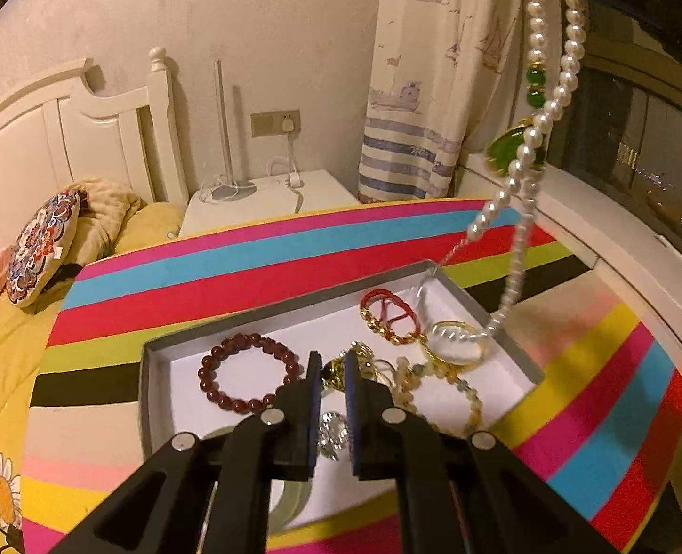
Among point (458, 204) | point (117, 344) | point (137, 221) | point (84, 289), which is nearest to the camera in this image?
point (117, 344)

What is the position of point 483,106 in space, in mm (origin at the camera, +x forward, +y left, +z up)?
(541, -338, 407)

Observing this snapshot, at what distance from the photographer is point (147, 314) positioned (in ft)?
0.885

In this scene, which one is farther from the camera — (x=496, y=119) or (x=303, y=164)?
(x=303, y=164)

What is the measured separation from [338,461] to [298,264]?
23.0cm

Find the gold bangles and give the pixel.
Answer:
(457,341)

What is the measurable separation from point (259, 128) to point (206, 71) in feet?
0.979

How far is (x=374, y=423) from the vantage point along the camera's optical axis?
0.078 metres

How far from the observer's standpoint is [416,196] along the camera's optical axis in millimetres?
833

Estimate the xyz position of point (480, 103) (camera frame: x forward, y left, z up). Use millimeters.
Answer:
(529, -325, 405)

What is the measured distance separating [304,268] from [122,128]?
91.0 centimetres

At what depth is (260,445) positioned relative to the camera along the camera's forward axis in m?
0.064

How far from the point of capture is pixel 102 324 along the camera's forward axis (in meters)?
0.254

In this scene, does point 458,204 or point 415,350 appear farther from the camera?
point 458,204

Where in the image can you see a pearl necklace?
[530, 134]

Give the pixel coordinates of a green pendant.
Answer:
(509,149)

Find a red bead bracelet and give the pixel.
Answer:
[247,372]

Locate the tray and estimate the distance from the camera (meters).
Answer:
(156, 356), 0.209 meters

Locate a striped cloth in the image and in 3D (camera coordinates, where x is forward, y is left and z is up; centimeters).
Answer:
(240, 266), at (33.8, 12.2, 1.3)

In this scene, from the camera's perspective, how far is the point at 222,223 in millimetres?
730

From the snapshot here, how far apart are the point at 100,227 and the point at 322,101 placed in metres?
0.855

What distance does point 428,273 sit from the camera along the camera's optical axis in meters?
0.299

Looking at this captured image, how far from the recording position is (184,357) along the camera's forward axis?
0.738ft
